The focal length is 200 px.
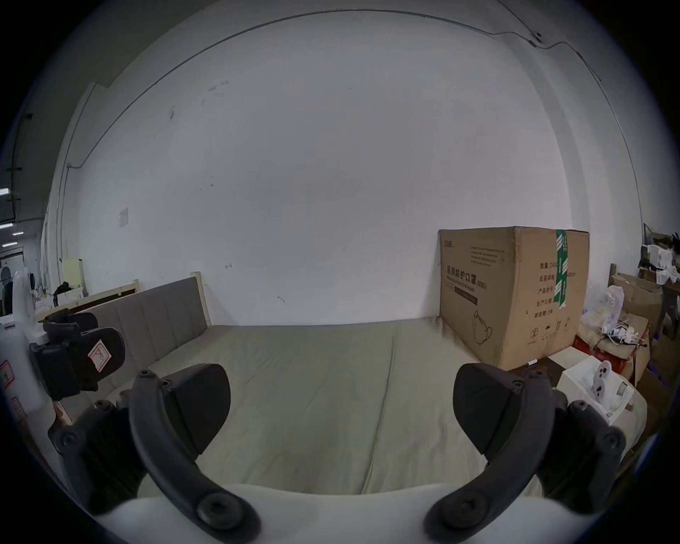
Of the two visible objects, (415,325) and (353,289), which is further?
(353,289)

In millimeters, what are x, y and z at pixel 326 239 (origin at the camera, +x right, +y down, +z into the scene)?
(-71, -176, 1068)

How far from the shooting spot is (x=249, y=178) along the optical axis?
3.396 ft

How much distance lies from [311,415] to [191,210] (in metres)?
1.39

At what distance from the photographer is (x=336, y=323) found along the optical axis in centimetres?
113.7

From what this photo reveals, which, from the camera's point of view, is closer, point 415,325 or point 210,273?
point 415,325

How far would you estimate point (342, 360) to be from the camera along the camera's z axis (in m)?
0.75

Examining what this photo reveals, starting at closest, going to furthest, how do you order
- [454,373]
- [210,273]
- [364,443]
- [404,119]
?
[364,443], [454,373], [404,119], [210,273]

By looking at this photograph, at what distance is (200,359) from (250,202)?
0.89 metres

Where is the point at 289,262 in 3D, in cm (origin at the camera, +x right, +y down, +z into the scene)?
(-28.0, -5.7, 110.1)

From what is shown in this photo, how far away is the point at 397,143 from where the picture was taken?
946 mm

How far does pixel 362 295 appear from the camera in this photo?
1.10 meters

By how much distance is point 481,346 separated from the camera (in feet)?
2.00

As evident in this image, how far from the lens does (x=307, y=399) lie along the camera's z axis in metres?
0.54

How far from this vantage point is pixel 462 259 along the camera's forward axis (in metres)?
0.79

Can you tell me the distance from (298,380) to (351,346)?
0.997 ft

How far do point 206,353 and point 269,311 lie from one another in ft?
1.51

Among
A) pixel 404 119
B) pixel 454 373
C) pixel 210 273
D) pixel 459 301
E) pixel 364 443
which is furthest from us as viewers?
pixel 210 273

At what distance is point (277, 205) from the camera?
105.3 cm

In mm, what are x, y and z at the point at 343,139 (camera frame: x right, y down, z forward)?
(20, -741, 964)

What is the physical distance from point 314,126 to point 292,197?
450 mm

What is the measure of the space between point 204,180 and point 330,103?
0.94m
